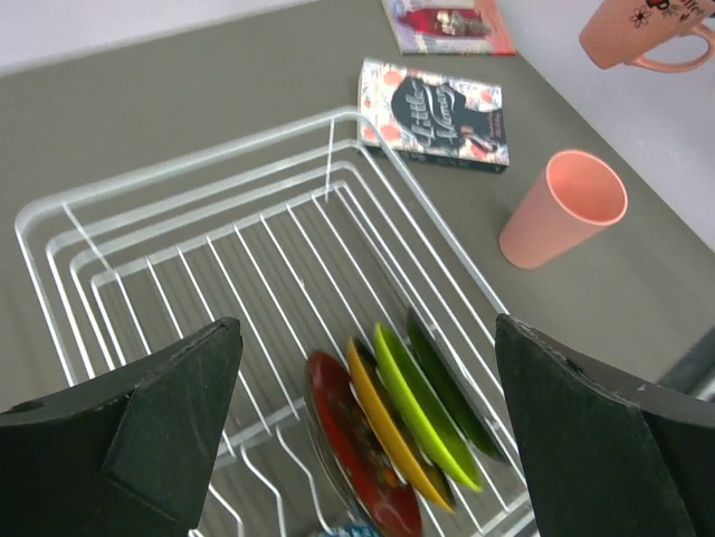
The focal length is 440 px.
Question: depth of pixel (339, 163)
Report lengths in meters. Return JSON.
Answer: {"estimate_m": 0.537}

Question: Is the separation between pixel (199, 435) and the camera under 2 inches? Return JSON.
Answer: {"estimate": false}

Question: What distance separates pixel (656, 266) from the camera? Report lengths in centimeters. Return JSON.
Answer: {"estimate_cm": 56.3}

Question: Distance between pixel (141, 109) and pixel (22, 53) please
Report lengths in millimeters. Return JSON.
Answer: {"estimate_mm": 143}

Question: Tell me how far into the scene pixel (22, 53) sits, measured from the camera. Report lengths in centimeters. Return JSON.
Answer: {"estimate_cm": 50.2}

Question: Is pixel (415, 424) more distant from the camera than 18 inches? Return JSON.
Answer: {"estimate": false}

